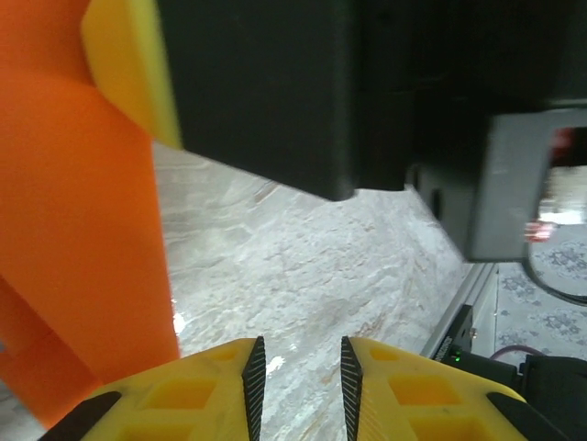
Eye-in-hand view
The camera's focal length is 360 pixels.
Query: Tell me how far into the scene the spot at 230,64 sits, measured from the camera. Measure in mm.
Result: 62 millimeters
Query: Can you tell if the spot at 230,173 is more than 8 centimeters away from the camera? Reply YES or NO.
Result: YES
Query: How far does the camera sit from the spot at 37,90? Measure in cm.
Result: 8.1 centimeters
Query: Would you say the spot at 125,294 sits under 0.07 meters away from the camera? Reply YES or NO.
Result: NO
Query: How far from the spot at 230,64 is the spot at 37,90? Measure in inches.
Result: 2.0 inches
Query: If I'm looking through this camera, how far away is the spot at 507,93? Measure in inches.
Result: 1.9 inches
